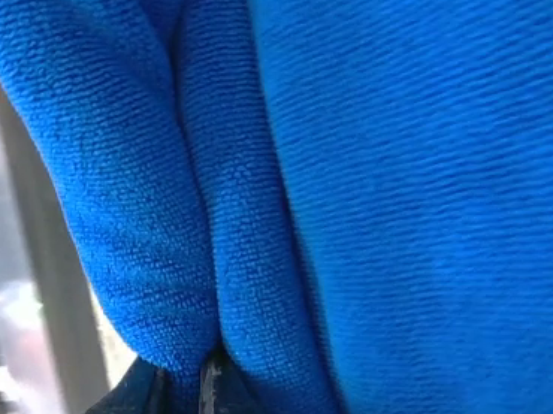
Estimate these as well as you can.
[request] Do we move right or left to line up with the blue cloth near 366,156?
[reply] I'd say right.
